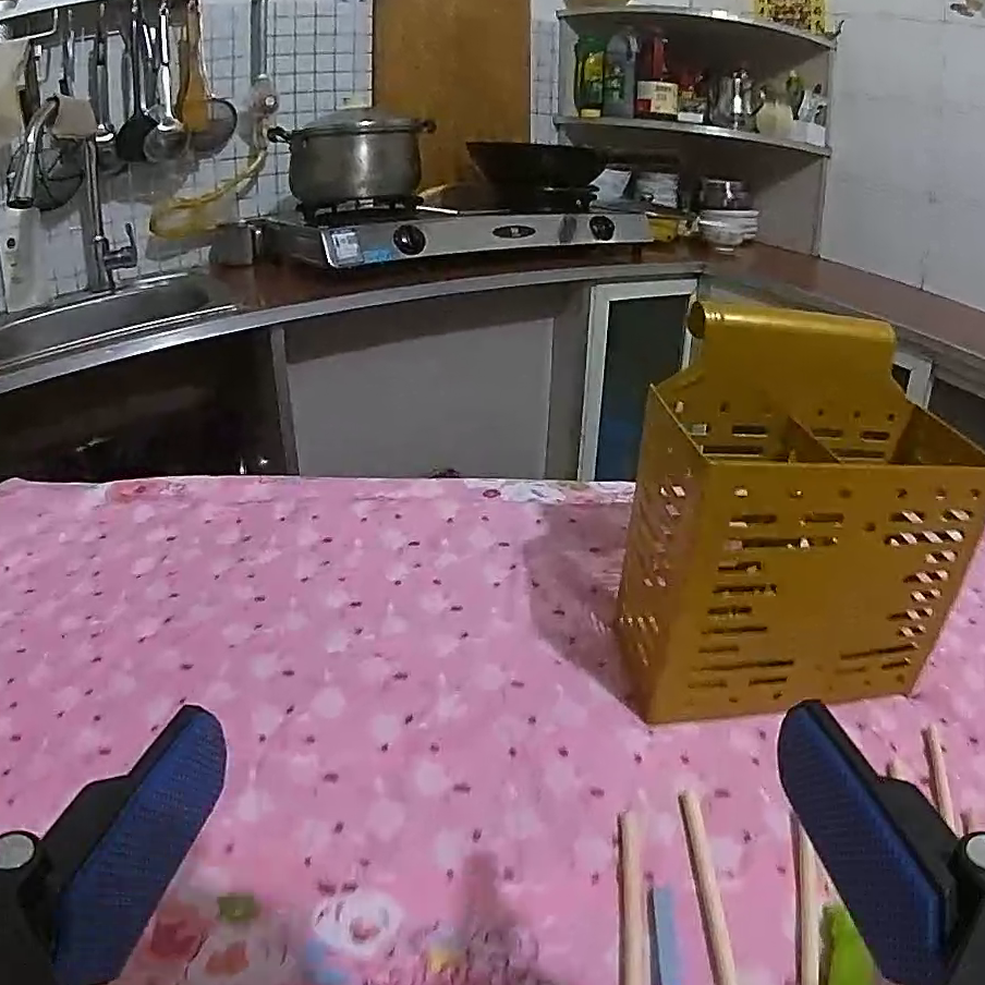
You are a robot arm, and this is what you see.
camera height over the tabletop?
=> Roughly 224 millimeters.
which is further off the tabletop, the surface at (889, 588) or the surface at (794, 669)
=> The surface at (889, 588).
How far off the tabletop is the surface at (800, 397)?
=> Roughly 121 millimeters.
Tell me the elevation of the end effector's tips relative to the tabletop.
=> Roughly 124 millimeters.
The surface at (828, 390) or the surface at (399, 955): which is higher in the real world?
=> The surface at (828, 390).
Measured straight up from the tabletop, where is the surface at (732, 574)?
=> Roughly 79 millimeters.
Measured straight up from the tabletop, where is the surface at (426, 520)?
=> Roughly 0 millimeters.
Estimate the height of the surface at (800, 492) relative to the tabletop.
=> Roughly 114 millimeters.
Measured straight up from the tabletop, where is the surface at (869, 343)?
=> Roughly 151 millimeters.
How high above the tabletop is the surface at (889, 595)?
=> Roughly 63 millimeters.
